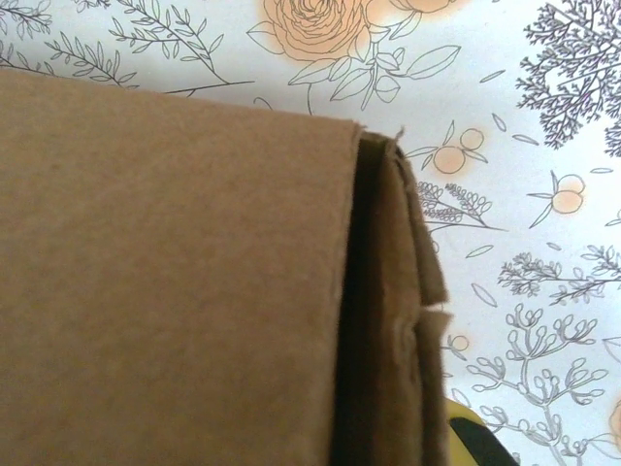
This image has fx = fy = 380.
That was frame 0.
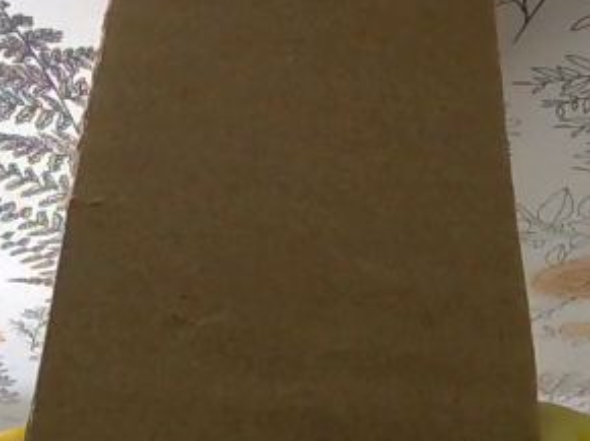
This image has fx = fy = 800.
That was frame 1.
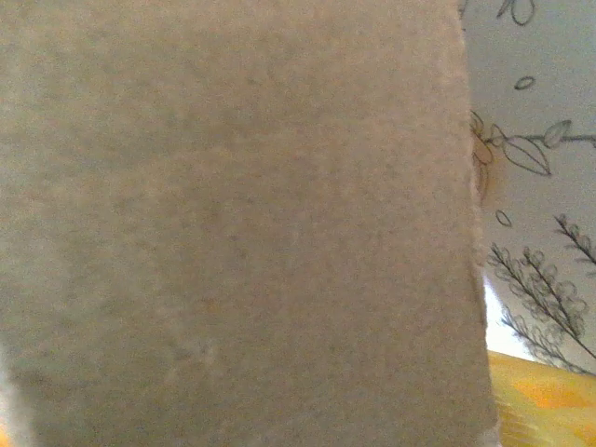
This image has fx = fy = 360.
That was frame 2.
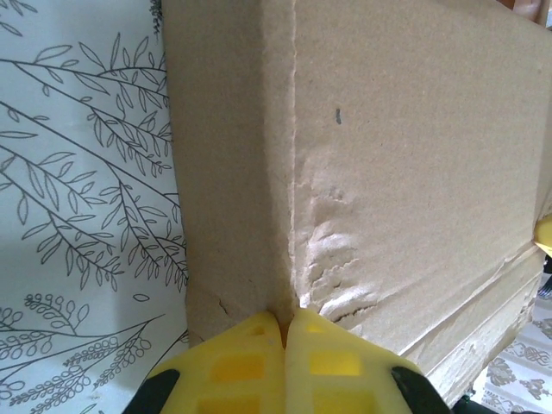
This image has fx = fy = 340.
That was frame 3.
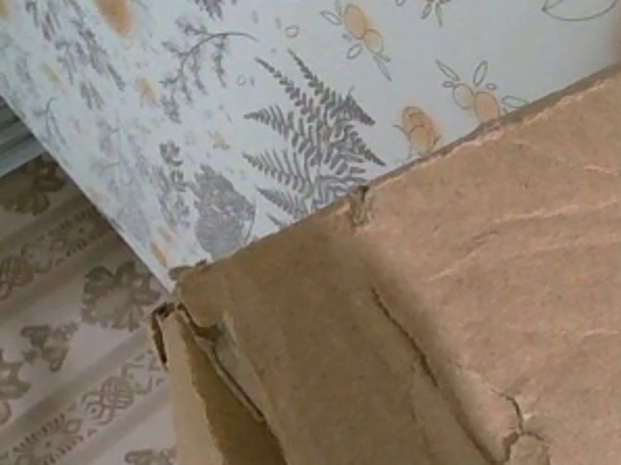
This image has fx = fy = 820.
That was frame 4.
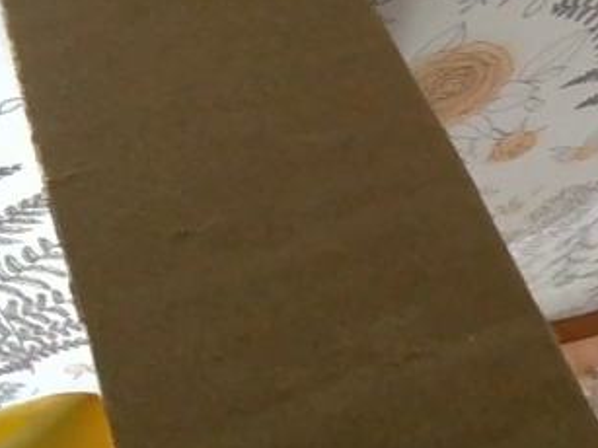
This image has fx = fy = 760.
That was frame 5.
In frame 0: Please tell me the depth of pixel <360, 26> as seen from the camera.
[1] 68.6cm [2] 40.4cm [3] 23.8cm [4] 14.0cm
[4]
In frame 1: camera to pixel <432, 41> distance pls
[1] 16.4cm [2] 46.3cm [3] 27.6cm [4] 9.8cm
[4]
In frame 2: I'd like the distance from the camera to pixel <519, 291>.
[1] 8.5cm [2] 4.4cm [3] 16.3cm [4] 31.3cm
[1]
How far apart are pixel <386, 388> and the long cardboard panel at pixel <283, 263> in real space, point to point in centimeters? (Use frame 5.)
1.9cm
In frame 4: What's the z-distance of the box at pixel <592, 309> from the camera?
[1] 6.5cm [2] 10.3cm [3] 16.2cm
[2]
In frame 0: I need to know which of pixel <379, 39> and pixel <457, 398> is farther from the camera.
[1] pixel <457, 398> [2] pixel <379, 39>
[1]
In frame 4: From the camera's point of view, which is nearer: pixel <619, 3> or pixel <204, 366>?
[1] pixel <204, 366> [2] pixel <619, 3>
[1]
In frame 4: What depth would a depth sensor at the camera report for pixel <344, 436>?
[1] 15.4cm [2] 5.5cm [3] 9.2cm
[3]
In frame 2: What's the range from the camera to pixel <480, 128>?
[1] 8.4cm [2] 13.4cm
[1]
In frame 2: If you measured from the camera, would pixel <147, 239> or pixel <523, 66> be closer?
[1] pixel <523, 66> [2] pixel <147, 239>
[2]
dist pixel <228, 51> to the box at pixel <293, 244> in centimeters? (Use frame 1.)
2.5cm
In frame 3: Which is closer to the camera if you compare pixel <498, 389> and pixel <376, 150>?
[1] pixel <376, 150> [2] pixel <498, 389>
[1]
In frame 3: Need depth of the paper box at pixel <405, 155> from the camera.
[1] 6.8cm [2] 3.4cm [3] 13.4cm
[3]
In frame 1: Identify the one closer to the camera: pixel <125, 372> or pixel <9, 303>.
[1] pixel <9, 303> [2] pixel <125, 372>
[2]
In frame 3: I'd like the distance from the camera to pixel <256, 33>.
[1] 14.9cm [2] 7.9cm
[2]
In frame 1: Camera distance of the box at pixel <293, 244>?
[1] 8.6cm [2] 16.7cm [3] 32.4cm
[1]
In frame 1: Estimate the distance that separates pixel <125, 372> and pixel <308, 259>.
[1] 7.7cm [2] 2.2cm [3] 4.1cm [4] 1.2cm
[2]
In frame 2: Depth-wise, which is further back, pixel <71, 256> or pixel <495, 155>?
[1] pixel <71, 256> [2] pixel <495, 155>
[2]
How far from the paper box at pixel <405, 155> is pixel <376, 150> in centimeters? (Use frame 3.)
2.1cm
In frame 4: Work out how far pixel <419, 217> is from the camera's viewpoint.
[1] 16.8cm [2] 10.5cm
[2]
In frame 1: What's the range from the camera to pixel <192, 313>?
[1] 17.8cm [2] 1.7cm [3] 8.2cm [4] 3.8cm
[3]
